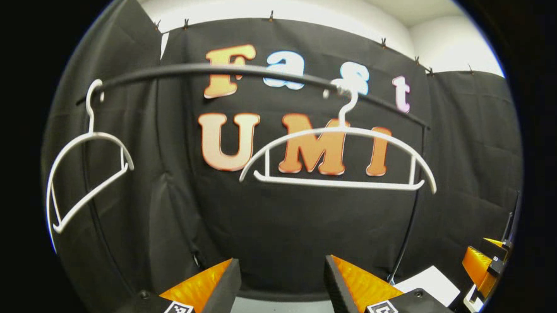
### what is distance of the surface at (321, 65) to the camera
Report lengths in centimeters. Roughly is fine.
92 cm.

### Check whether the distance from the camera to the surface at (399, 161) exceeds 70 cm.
Yes

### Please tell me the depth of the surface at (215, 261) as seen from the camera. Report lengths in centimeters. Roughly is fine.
I'd say 101 cm.

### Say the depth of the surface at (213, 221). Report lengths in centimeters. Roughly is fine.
97 cm from the camera.

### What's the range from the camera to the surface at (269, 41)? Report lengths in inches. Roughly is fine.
It's roughly 36 in from the lens.

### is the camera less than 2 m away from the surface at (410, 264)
Yes

